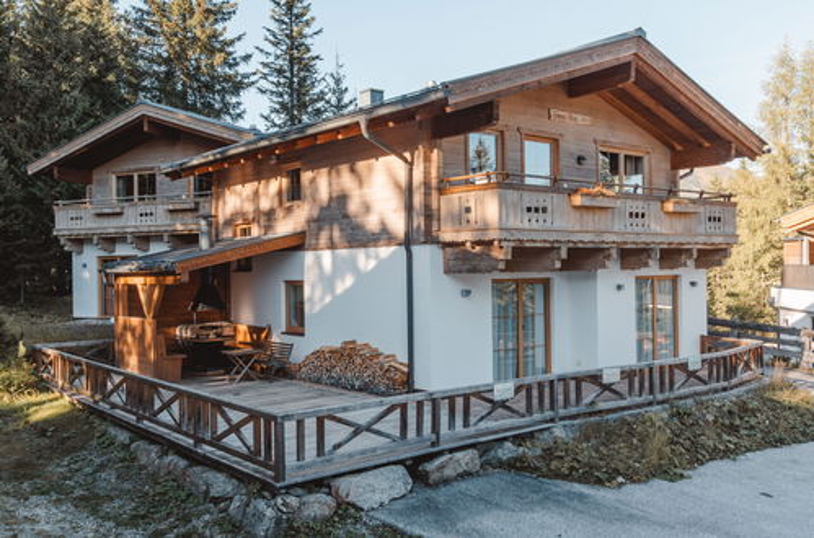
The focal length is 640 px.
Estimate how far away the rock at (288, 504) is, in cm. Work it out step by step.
Edge pixels: (274, 503), (299, 503)
Real size ≈ 27.7 cm
Size in the image = 299 − 274 = 25 px
Depth = focal length × real size ÷ size in the image = 640 × 27.7 ÷ 25 = 709.1 cm
